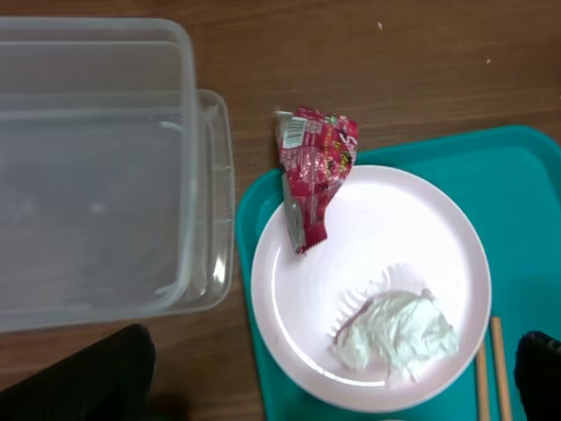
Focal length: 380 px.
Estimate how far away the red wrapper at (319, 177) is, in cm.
29.7
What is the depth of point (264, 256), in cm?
29.3
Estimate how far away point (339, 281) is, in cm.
30.3
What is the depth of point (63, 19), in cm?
23.8
